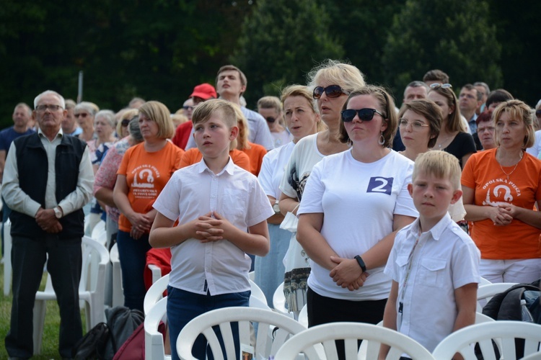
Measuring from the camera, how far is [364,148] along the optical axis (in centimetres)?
742

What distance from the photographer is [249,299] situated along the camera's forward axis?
27.8ft

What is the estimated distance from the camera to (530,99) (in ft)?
190

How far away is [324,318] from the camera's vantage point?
739 centimetres

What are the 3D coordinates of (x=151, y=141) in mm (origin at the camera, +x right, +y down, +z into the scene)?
(-1042, -339, 13180)

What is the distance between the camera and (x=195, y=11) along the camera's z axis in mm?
64625

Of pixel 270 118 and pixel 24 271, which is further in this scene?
pixel 270 118

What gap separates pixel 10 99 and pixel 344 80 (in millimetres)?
52205

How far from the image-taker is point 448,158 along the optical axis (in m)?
6.39

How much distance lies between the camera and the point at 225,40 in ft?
217

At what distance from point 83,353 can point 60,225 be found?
1.11m

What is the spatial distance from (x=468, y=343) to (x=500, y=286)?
265 centimetres

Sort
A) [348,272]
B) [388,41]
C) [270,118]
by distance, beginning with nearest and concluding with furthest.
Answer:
[348,272] < [270,118] < [388,41]

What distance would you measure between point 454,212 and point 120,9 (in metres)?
56.5

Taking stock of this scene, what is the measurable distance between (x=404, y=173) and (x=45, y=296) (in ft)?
21.1

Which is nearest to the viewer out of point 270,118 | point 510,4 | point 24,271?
point 24,271

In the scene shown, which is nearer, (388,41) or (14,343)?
(14,343)

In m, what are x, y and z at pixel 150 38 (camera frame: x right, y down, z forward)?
(-5.23, -6.18, 65.44)

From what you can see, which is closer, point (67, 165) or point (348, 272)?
point (348, 272)

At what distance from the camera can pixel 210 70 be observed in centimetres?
6675

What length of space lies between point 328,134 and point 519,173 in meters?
2.04

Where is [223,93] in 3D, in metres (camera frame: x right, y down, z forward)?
(-0.47, -0.88, 15.24)

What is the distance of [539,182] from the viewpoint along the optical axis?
10281mm
